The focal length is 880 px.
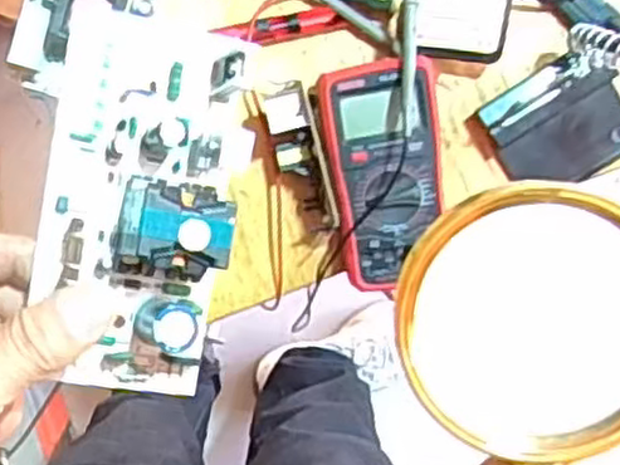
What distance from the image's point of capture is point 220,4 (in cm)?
72.6

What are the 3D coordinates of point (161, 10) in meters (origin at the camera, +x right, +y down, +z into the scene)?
(-0.123, -0.184, 0.720)

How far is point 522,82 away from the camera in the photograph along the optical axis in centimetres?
73.3

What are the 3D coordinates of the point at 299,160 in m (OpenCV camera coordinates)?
(-0.009, -0.058, 0.712)

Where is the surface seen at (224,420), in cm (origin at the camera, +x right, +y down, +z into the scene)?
(-12.7, 27.7, 129.0)

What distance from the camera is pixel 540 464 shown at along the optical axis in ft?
0.978

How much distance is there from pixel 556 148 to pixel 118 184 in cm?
49.4

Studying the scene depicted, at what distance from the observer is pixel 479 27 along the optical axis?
71.2cm

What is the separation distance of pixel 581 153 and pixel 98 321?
54.7 cm

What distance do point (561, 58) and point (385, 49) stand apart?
5.45 inches

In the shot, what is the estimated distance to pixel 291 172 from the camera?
737mm

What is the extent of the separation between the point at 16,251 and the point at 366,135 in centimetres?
41.1

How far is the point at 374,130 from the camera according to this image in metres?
0.700

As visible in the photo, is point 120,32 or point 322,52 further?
point 322,52

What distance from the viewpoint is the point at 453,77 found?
748 millimetres

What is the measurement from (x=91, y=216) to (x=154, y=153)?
0.118 ft

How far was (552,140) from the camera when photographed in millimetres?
746

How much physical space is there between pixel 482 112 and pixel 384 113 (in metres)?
0.088

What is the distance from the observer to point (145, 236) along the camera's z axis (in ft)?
1.016
